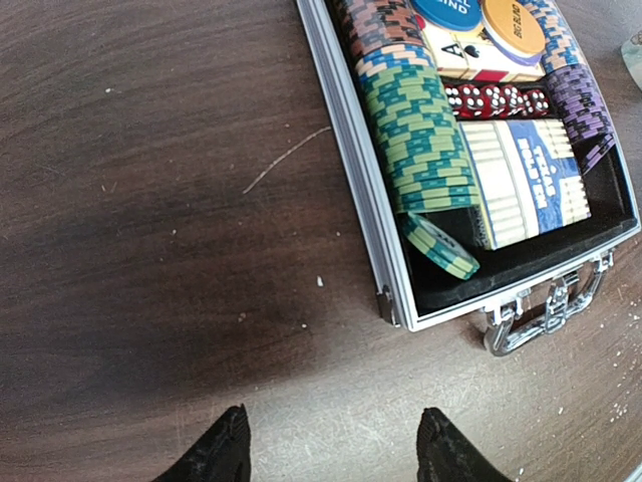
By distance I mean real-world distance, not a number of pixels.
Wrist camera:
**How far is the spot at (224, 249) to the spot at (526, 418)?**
20.7 cm

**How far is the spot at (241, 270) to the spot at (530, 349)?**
17.5 cm

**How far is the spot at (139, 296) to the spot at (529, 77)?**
25.6 cm

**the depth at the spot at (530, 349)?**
17.8 cm

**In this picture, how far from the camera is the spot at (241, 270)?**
14.9 cm

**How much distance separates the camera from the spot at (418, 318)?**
12.9 cm

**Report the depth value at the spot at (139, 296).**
13.8 cm

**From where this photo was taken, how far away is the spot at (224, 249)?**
14.8 cm

